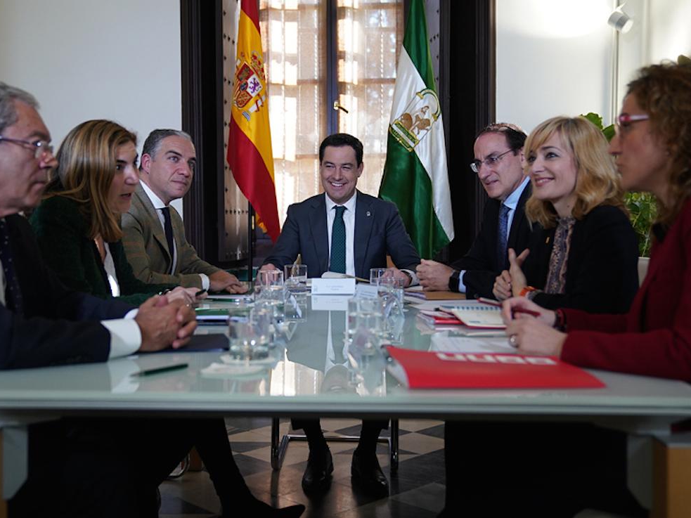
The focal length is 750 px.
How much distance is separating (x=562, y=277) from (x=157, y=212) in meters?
1.95

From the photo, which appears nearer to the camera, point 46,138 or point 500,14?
point 46,138

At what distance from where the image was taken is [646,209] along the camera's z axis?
4606mm

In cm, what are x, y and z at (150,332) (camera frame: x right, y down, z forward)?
(-42, 16, 158)

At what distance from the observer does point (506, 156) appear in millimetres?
3476

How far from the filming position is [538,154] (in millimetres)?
2546

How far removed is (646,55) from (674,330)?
420 cm

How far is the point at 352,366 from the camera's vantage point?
59.2 inches

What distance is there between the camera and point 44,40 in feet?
16.8

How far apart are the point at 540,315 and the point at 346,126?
15.5 feet

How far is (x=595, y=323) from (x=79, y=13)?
14.7 feet

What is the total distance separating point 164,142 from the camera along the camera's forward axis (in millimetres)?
3643

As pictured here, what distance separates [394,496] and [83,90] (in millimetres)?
3673

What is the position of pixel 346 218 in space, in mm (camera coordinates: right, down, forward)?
(3, -219, 4048)

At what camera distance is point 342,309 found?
8.26 ft

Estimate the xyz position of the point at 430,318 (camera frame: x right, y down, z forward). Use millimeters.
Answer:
(242, 170, 2159)

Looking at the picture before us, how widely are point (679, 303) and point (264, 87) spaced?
168 inches

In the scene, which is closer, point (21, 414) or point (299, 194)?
point (21, 414)

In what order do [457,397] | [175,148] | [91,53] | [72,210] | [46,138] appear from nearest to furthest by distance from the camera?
[457,397] → [46,138] → [72,210] → [175,148] → [91,53]

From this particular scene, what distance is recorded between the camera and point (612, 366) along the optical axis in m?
1.41

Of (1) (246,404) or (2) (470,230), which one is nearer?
(1) (246,404)

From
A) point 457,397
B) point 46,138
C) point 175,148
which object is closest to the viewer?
point 457,397

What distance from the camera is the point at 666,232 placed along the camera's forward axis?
168cm
